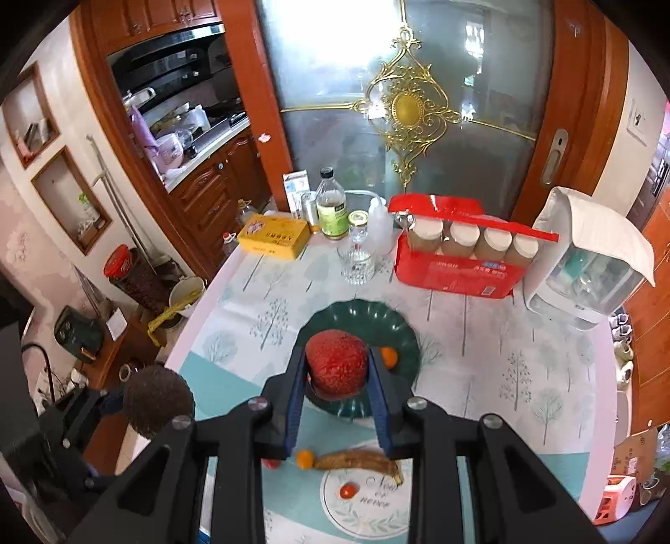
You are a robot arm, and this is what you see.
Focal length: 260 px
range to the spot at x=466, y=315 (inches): 20.1
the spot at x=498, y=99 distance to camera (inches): 12.9
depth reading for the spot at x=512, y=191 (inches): 19.3
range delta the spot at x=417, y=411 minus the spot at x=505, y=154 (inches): -13.8
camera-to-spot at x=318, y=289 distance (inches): 23.3
